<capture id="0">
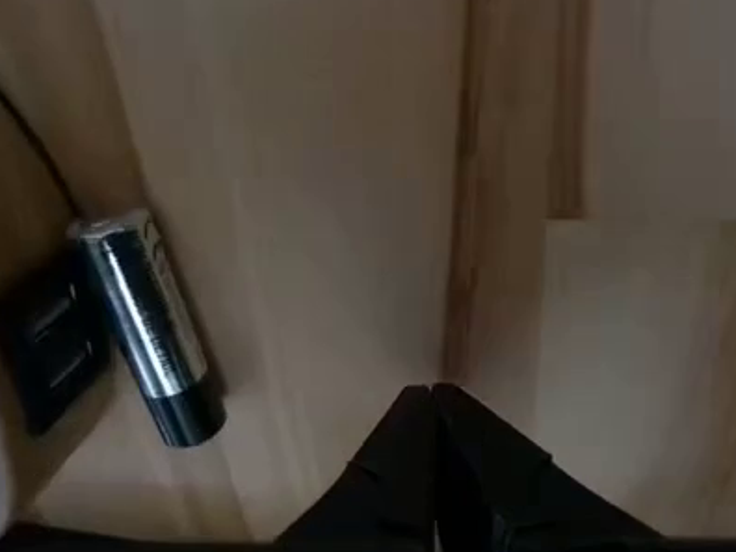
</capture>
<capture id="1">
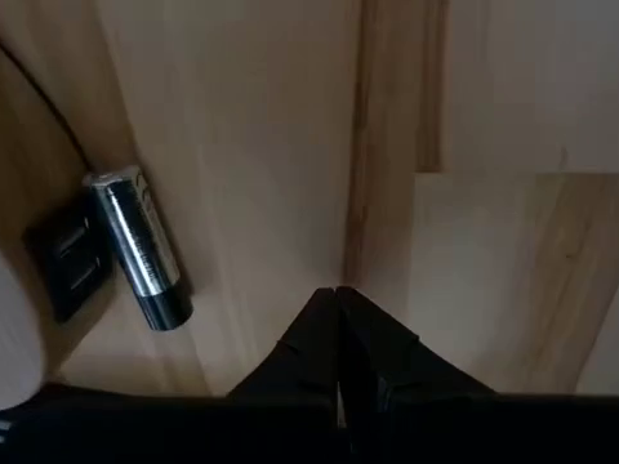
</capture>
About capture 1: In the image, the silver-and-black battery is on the left.
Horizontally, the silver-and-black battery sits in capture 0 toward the left.
